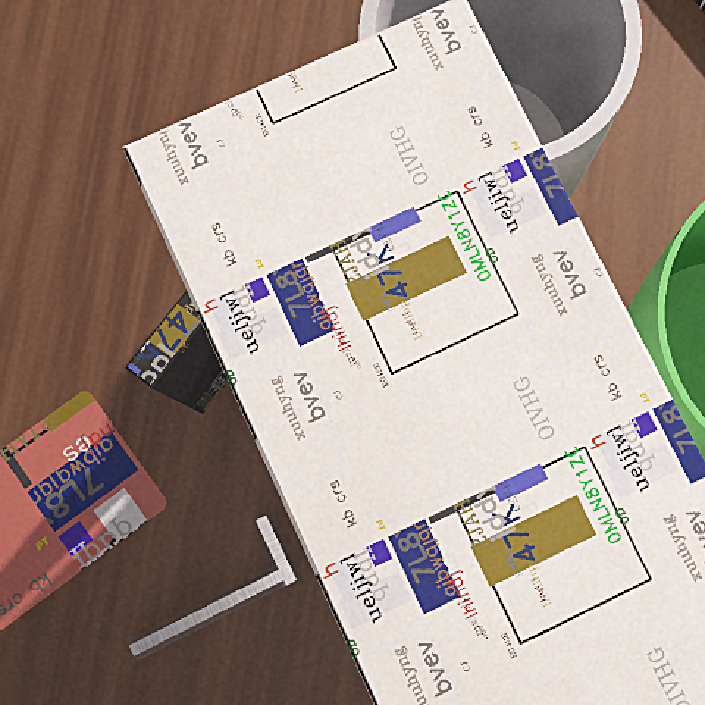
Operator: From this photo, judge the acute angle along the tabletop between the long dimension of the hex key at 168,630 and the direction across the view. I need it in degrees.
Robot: 26°
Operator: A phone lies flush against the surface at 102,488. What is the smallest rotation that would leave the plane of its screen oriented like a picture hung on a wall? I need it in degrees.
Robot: 90°
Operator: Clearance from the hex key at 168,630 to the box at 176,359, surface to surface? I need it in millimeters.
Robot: 44 millimetres
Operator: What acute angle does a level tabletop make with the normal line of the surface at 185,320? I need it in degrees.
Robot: 90°
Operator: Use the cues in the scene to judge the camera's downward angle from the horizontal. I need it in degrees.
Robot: 80°
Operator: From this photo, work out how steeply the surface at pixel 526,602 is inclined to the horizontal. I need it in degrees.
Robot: 0°
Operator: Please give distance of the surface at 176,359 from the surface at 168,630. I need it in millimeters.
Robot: 111 millimetres
